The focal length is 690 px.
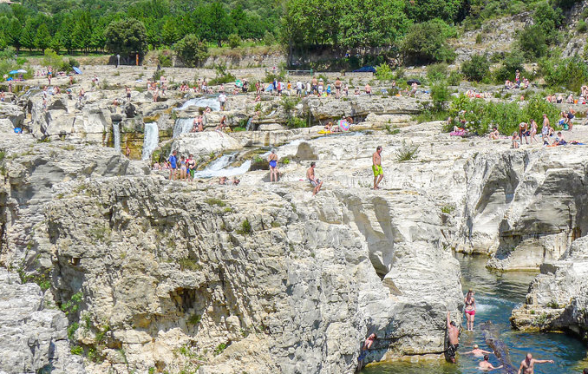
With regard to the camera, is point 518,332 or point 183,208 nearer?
point 183,208

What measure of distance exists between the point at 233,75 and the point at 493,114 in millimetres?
32406

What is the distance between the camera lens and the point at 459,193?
35954 millimetres

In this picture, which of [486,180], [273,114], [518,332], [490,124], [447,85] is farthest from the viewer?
[447,85]

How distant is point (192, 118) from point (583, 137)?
1044 inches

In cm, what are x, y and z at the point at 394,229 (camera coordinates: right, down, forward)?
(327, 139, 2246)

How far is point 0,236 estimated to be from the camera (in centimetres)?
1907

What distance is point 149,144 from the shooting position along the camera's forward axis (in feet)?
158

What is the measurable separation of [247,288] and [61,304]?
4794 mm

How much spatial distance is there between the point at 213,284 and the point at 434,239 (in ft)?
33.2

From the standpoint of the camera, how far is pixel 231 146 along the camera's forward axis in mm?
44302

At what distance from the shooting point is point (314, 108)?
5052 centimetres

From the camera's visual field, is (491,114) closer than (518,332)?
No

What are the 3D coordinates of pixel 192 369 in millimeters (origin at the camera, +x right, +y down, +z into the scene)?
(-2110, 3804, 14342)

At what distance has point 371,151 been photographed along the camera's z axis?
37.4m

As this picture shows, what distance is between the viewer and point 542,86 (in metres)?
61.6

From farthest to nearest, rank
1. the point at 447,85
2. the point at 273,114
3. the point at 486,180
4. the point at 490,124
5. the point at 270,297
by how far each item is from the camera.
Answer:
the point at 447,85
the point at 273,114
the point at 490,124
the point at 486,180
the point at 270,297

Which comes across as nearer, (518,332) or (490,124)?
(518,332)

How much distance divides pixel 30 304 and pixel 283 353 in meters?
5.04

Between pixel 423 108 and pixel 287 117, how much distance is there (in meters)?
9.86

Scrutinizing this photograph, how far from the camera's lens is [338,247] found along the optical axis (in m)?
18.4

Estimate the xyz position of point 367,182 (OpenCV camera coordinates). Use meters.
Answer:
(3.32, -0.19, 31.26)

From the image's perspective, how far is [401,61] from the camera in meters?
76.4
